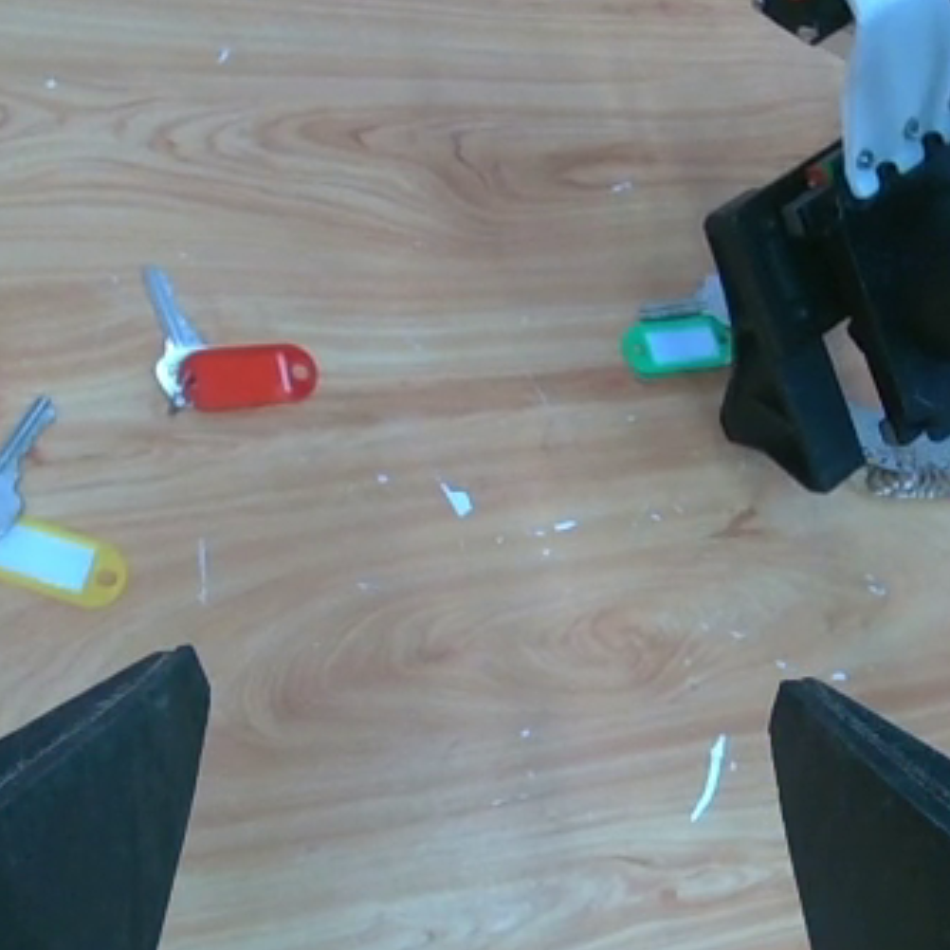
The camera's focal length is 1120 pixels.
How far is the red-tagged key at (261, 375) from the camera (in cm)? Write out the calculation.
True span ≈ 4.7 cm
Endpoints: (183, 381), (316, 372)
Apparent span = √((316 - 183)² + (381 - 372)²) = 133 px
Depth = focal length × true span / apparent span = 1120 × 4.7 / 133 = 39.6 cm
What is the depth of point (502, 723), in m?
0.39
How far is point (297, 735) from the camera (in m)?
0.36
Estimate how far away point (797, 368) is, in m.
0.35
